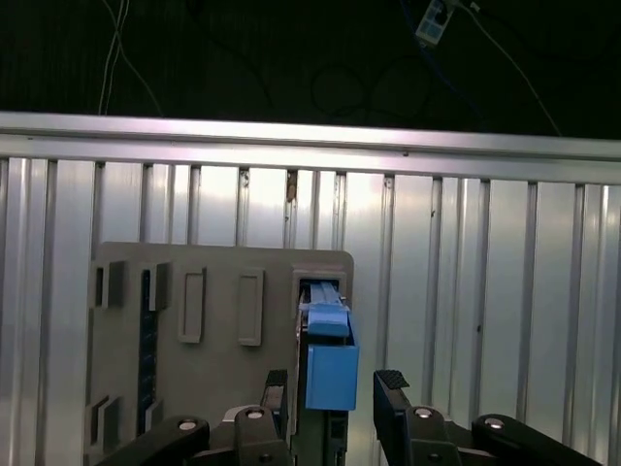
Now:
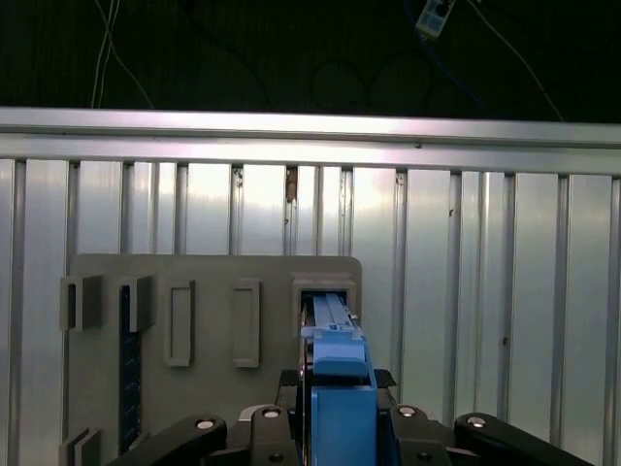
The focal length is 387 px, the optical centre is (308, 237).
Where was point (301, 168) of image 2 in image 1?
[300, 172]
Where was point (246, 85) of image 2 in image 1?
[250, 88]
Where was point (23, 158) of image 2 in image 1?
[55, 159]
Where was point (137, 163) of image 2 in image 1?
[155, 165]
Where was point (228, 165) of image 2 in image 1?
[236, 168]
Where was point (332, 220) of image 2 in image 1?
[327, 219]
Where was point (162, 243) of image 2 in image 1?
[176, 234]
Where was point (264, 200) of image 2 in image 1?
[267, 200]
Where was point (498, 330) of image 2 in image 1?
[472, 318]
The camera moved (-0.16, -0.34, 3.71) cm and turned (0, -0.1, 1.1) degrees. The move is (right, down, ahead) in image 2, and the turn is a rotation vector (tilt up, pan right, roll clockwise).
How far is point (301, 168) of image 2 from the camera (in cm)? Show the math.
In image 1: (300, 172)
Lens distortion: small
With the camera's turn undone = (300, 172) rotated by (0, 0.1, -1.1) degrees = (299, 172)
Shift in y = 172 - 168 = 4 px, too small to triangulate
Depth ≈ 28.2 cm
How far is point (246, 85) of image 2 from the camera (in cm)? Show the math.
In image 1: (250, 88)
Lens distortion: small
With the camera's turn undone = (250, 88) rotated by (0, 0.1, -1.1) degrees = (248, 89)
Shift in y = 89 - 85 = 4 px, too small to triangulate
Depth ≈ 111.9 cm
